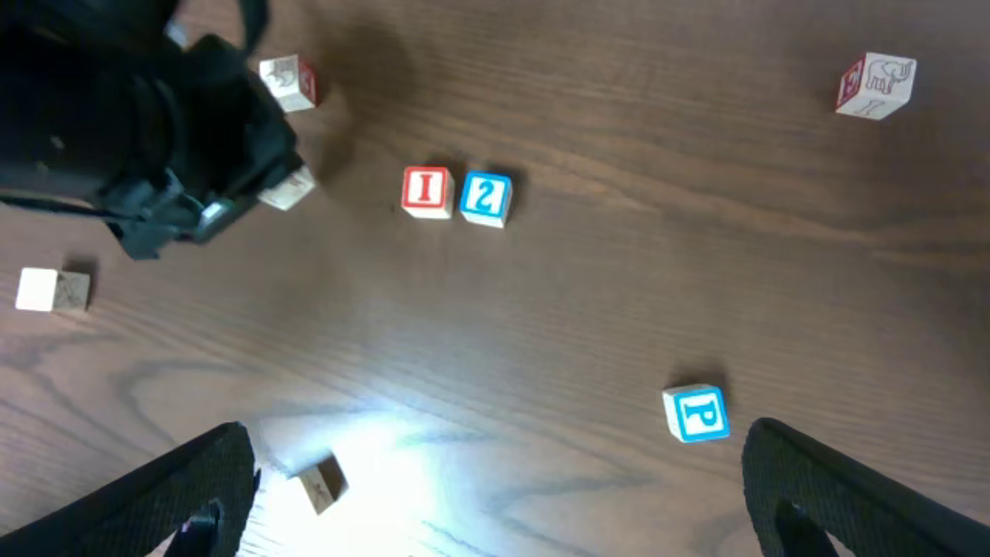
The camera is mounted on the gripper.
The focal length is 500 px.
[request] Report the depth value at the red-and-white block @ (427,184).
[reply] 13.7in
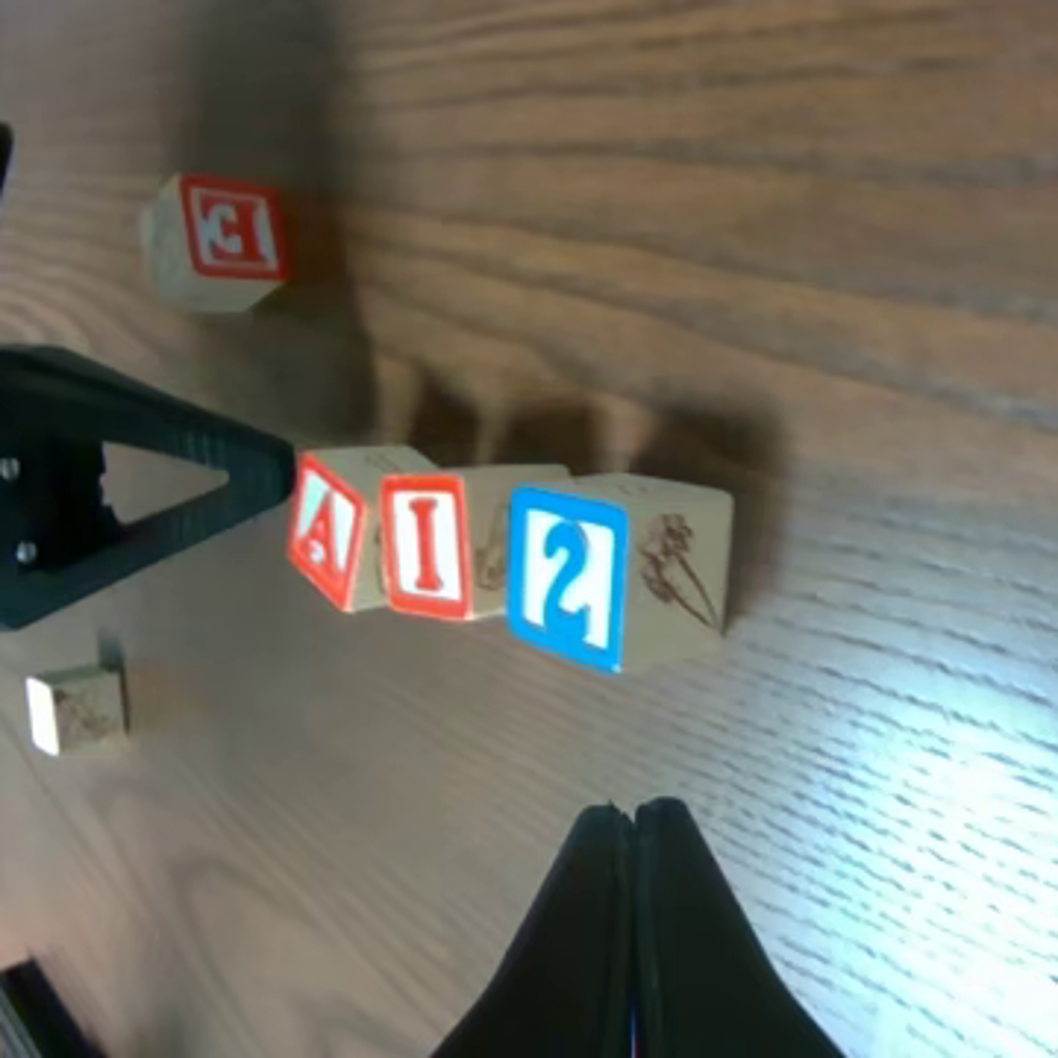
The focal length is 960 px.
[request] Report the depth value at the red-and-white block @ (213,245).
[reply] 10.5in
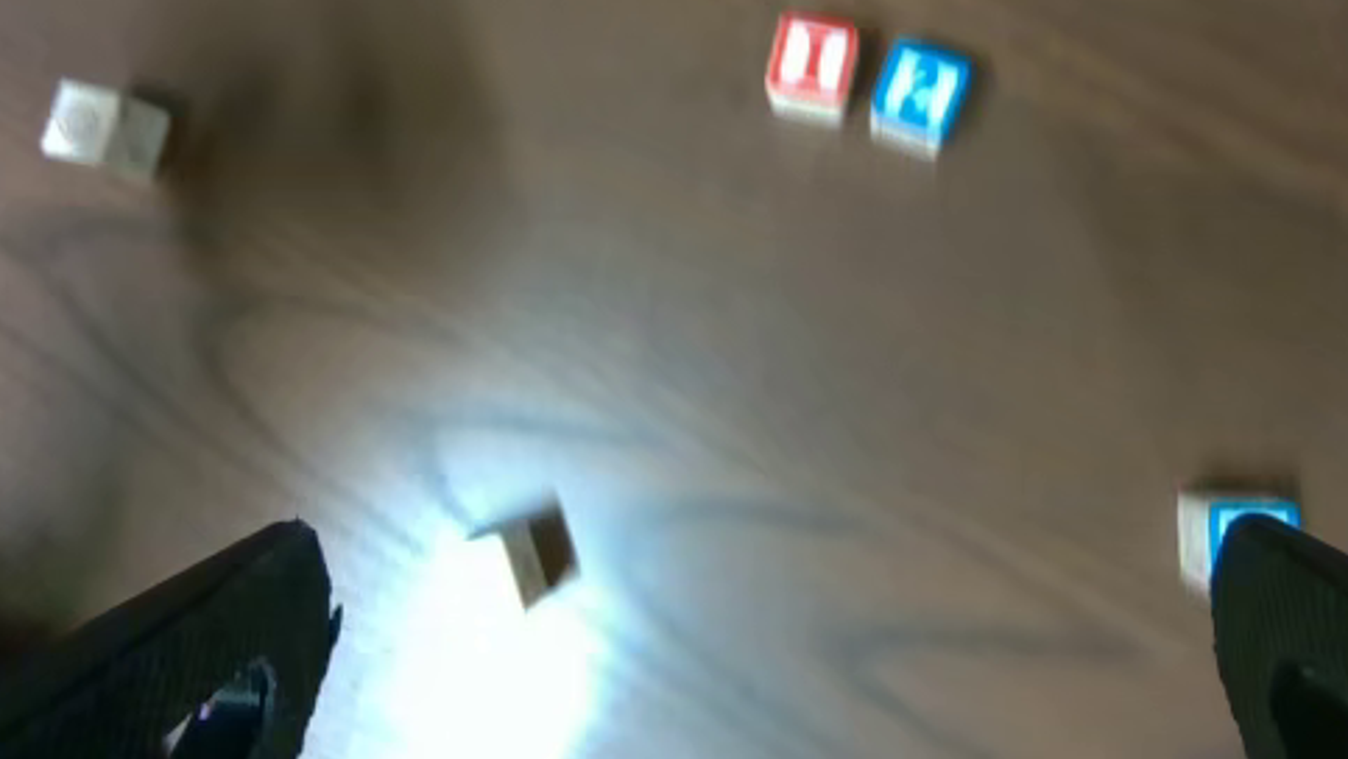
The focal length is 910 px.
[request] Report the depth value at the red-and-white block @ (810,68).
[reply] 13.5in
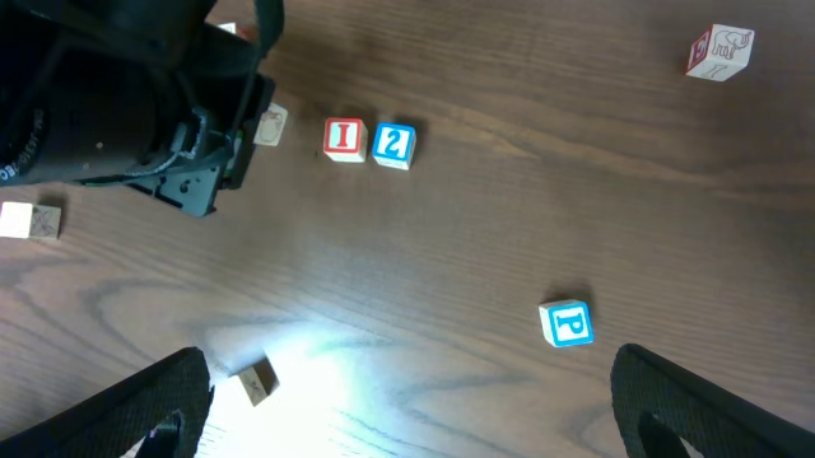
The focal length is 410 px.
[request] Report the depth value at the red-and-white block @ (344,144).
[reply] 13.4in
